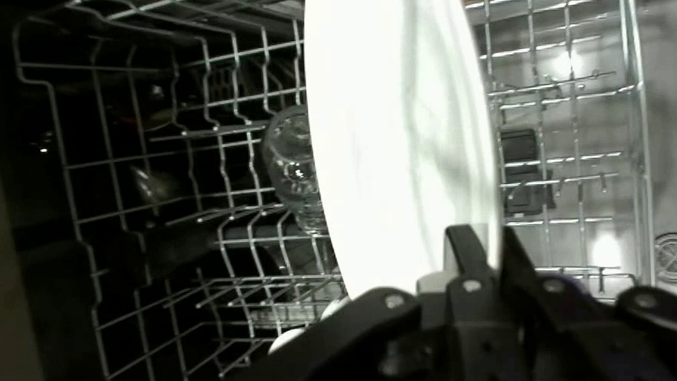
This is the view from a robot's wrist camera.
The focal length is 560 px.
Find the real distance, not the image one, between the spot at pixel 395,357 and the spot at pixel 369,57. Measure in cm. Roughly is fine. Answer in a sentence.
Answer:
Measured in 3D, the distance from the spot at pixel 395,357 to the spot at pixel 369,57 is 15 cm.
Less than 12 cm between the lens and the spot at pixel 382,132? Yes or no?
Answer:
no
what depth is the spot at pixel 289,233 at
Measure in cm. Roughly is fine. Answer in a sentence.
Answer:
Measured from the camera, the spot at pixel 289,233 is 65 cm away.
